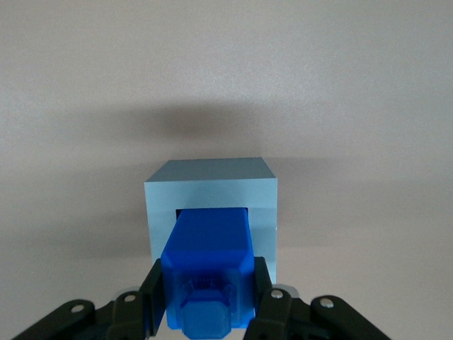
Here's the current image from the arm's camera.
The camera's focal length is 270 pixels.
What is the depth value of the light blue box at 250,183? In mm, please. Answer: 185 millimetres
